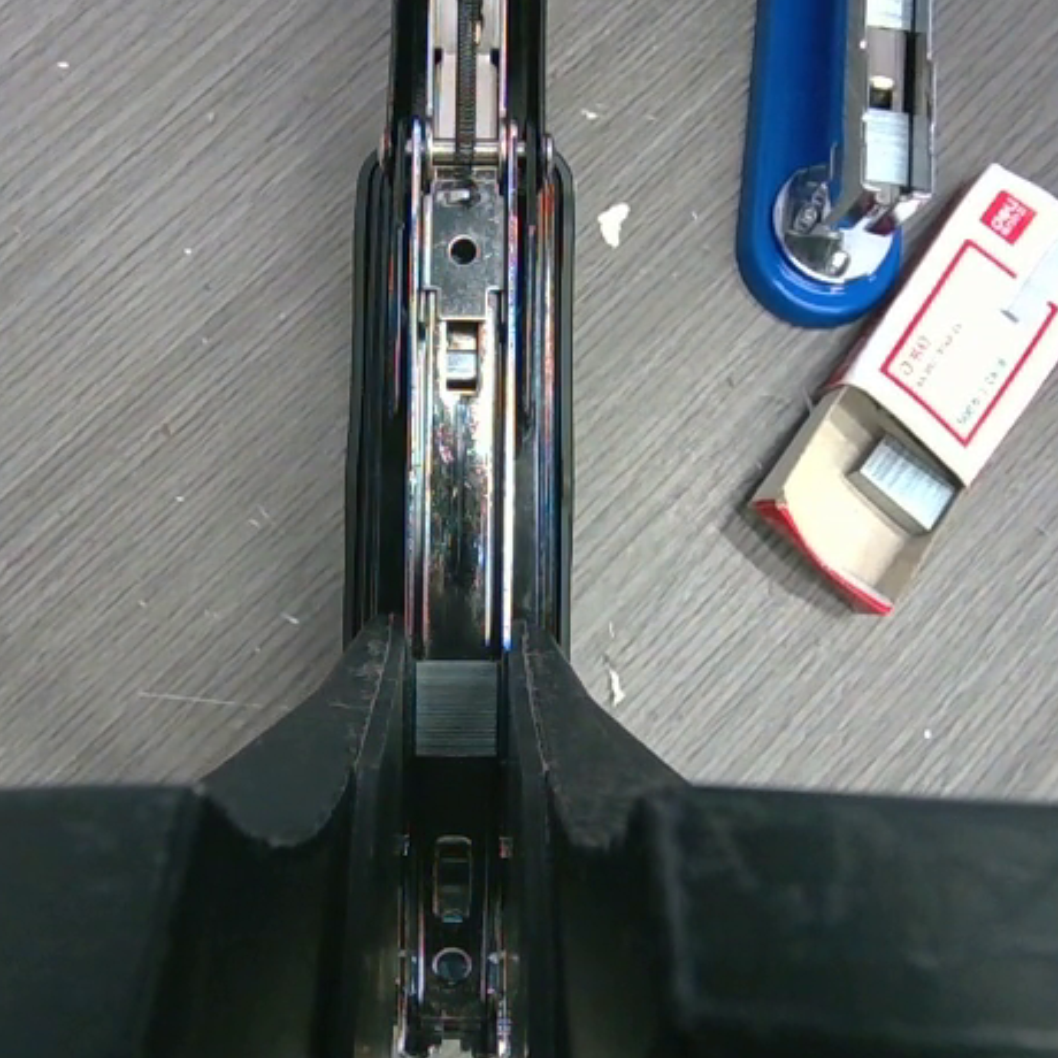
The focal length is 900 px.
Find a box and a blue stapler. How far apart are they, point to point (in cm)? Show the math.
Box: at (1017, 270), depth ≈ 20.4 cm
Blue stapler: at (838, 152), depth ≈ 18.9 cm
Difference in the image plane ≈ 5.1 cm
Depth difference = 20.4 - 18.9 = 1.5 cm
Total distance = sqrt(difference in the image plane^2 + depth difference^2) = sqrt(5.1^2 + 1.5^2) = 5.3 cm
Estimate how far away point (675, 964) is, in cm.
3.7
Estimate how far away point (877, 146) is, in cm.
18.4
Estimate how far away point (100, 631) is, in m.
0.190
